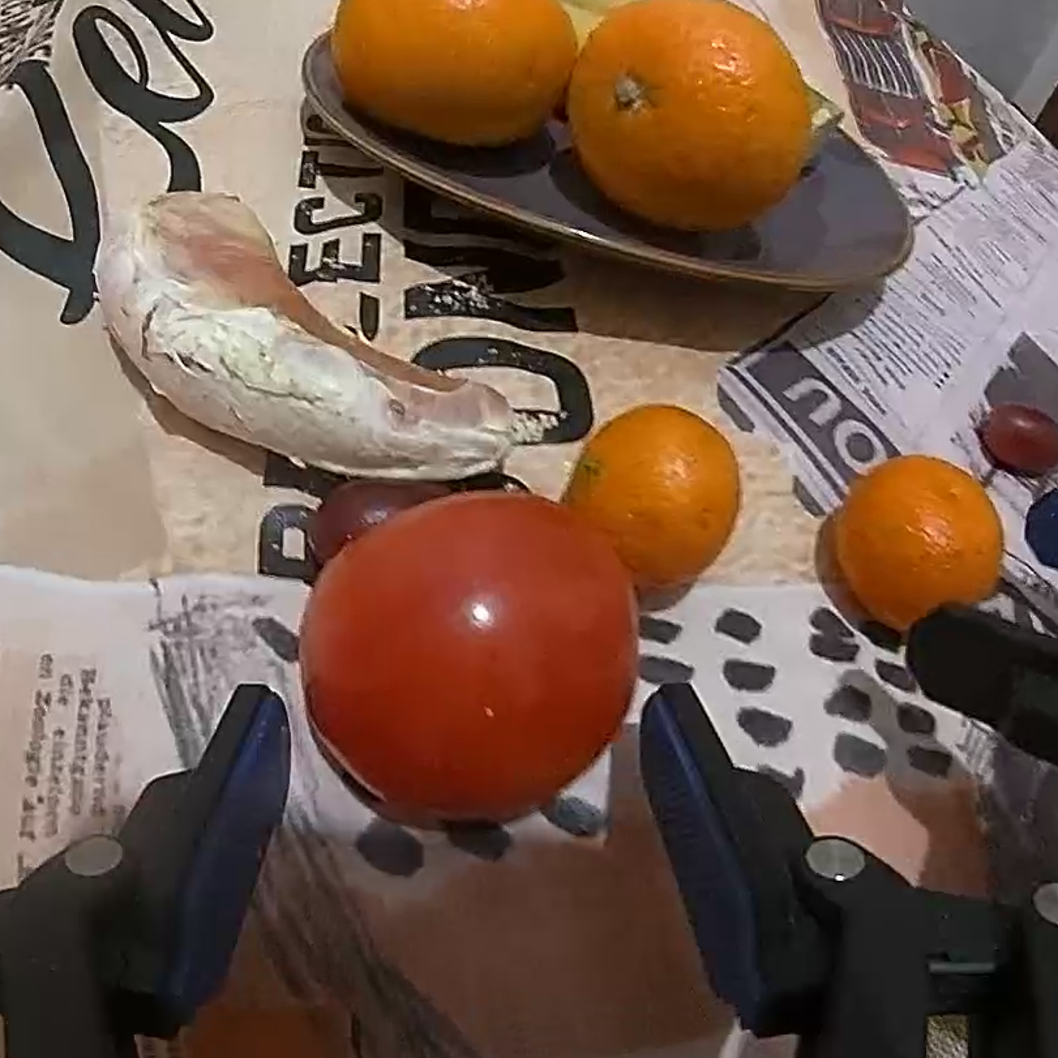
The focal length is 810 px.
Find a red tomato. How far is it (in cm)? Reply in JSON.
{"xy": [470, 649], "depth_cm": 9.8}
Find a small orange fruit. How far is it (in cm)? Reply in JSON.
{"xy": [449, 42], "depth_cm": 17.0}
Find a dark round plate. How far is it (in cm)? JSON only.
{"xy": [840, 231], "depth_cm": 21.4}
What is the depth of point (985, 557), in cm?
13.9
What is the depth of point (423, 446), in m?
0.140
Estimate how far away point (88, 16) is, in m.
0.204
